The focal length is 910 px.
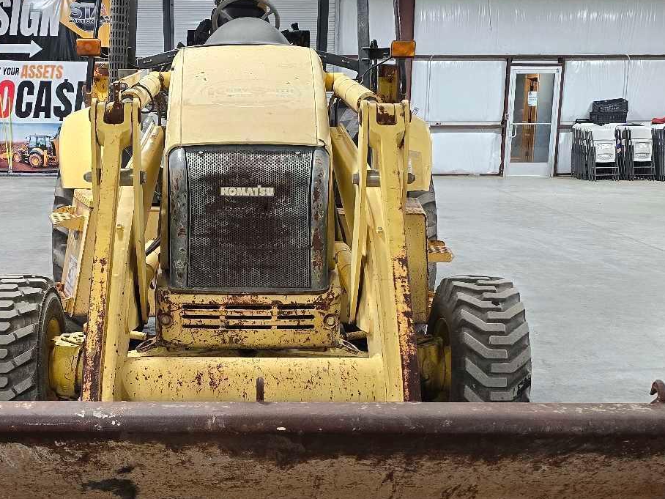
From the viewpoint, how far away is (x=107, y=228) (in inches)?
133

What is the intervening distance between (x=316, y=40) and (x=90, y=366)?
10.9 feet

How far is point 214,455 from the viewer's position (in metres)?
2.22

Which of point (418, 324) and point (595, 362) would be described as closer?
point (418, 324)

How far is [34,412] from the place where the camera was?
210cm

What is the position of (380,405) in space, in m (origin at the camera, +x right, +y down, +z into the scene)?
(0.11, 0.38, 2.22)

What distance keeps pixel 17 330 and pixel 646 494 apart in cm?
245

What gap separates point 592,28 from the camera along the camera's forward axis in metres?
23.9

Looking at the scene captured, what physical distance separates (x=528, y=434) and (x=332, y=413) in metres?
0.47

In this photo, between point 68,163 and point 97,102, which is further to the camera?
point 68,163

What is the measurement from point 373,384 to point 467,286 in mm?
959

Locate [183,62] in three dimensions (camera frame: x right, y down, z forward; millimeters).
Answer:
(-656, -809, 4012)

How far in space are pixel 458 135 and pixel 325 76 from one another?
64.1 feet

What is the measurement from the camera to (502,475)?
2.34 m

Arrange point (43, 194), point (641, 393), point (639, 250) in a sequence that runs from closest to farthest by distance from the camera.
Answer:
1. point (641, 393)
2. point (639, 250)
3. point (43, 194)

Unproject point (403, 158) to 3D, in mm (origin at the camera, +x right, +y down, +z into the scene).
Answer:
(270, -347, 3634)

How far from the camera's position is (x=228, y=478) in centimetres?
228

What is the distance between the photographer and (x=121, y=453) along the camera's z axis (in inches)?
86.4

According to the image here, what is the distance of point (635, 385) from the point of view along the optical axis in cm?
565

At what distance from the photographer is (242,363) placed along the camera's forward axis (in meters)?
3.36

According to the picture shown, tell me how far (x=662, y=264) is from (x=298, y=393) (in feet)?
25.9

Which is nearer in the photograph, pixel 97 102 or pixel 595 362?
pixel 97 102

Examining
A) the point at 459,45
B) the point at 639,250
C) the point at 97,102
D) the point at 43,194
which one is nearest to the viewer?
the point at 97,102
